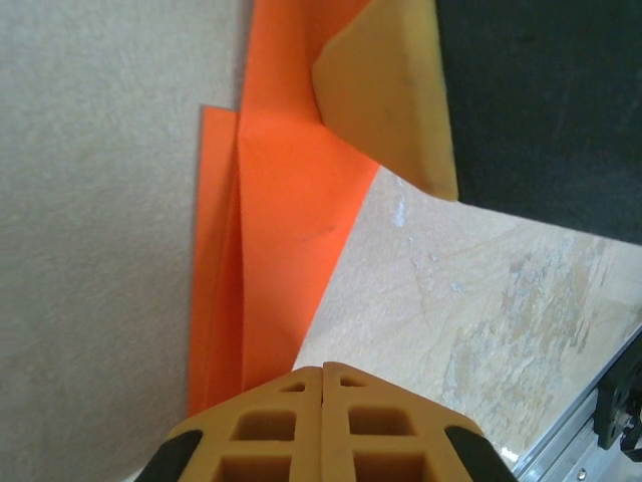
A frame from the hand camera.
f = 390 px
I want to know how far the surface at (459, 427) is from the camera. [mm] Around 62 millimeters.
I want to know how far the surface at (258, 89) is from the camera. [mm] Around 80 millimeters.
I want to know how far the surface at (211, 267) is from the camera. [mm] Around 84 millimeters.
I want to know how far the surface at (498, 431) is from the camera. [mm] Around 194 millimeters.
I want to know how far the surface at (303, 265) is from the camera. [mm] Around 96 millimeters.
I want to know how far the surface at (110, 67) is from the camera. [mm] Around 65 millimeters.
